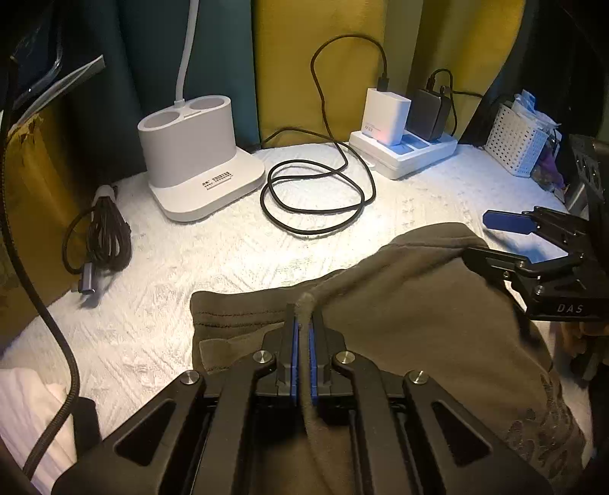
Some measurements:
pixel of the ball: ball not visible
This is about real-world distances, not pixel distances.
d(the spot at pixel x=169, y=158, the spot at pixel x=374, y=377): 20.6 cm
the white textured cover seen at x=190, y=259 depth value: 14.9 cm
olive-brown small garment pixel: x=400, y=305
